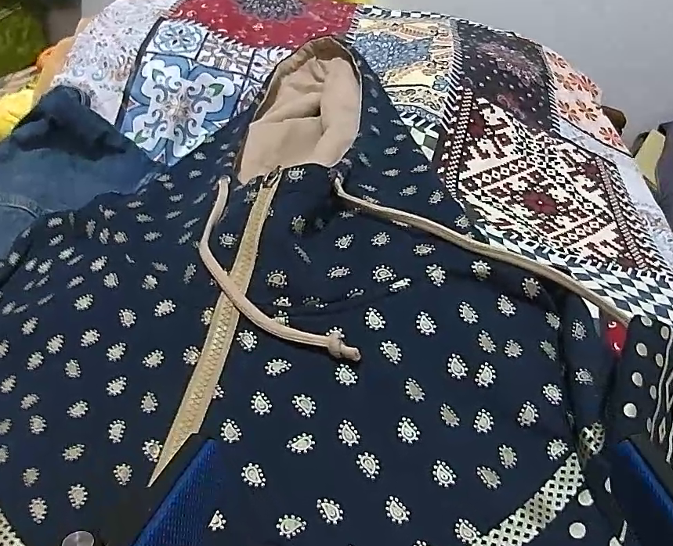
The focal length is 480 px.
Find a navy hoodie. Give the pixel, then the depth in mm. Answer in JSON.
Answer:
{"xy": [397, 340], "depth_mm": 238}

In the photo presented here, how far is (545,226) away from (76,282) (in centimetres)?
37.8

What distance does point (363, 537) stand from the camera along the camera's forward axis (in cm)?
17.9

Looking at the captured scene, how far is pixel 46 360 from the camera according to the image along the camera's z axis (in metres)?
0.241

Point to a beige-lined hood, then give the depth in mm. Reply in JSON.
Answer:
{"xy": [304, 113], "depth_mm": 398}

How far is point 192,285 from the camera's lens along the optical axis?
26.6 cm

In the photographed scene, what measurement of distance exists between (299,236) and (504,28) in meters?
1.232

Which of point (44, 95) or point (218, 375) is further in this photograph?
point (44, 95)

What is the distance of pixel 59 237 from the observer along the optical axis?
32.4cm

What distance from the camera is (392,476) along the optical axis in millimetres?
198

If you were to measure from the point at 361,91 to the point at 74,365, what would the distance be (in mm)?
319

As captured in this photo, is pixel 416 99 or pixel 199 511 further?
pixel 416 99

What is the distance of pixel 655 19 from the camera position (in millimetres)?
1018

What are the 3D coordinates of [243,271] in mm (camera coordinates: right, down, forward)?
(-51, -1, 263)

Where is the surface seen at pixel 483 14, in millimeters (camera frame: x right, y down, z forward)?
(380, -733, 1170)

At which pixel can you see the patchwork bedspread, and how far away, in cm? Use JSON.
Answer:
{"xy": [508, 122], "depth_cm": 49.2}

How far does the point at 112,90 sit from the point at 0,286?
29.4 centimetres

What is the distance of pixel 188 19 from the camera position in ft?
1.761

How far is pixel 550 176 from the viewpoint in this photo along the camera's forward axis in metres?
0.463

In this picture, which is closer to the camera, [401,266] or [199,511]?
[199,511]
